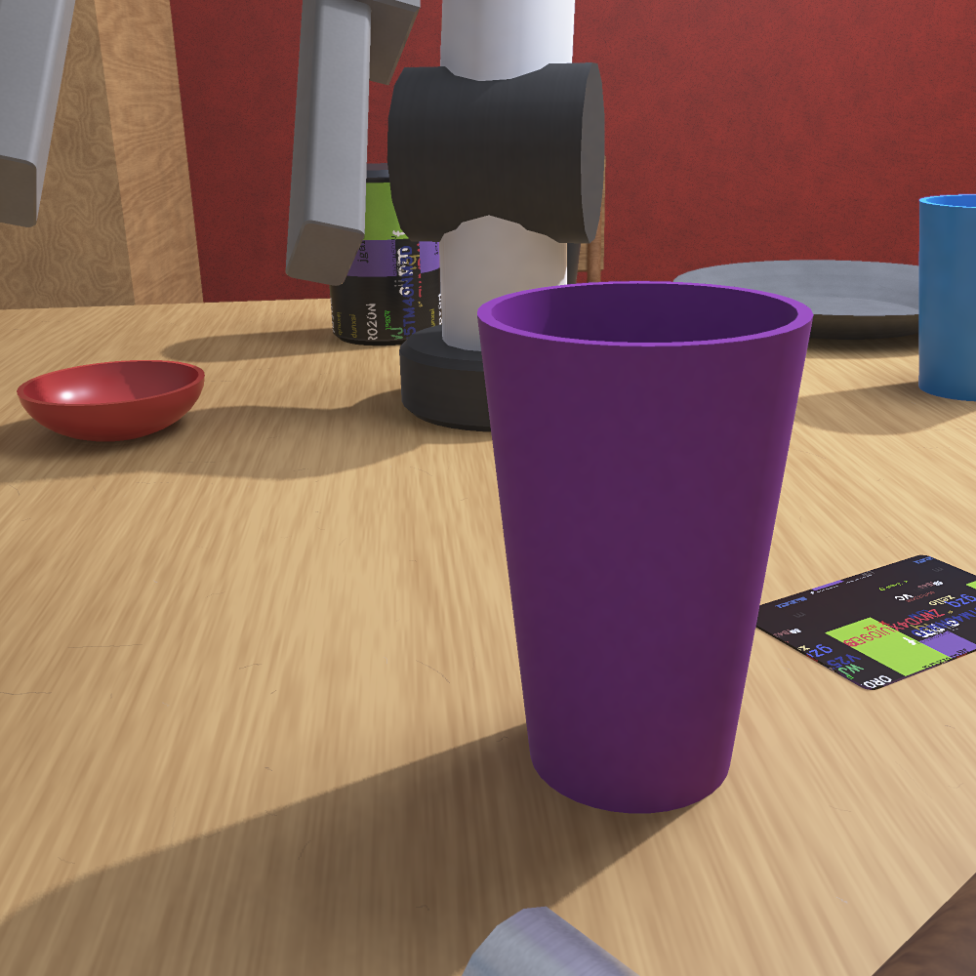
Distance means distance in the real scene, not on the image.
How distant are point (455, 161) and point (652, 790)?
0.333 meters

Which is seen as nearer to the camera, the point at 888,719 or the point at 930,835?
the point at 930,835

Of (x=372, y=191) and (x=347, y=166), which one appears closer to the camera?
(x=347, y=166)

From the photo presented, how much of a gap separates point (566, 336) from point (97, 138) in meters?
1.421

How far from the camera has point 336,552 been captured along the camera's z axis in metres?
0.391

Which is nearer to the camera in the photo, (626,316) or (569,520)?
(569,520)

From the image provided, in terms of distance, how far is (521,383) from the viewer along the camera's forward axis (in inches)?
8.49

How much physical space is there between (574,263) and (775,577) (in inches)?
18.13

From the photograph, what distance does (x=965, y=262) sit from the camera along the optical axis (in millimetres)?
531

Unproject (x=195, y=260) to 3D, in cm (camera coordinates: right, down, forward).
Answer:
(-55.0, -42.9, 203.9)

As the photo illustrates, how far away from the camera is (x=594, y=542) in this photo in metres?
0.220

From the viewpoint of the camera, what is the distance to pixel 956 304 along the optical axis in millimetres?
541

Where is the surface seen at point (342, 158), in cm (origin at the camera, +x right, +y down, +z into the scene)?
(-3.2, -7.2, 23.8)

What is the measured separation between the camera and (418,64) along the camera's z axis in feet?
8.411

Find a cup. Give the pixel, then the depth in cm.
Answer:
(638,520), 21.5 cm

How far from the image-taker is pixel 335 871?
23.2 cm

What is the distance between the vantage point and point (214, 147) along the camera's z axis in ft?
8.517

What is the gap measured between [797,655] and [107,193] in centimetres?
143.1
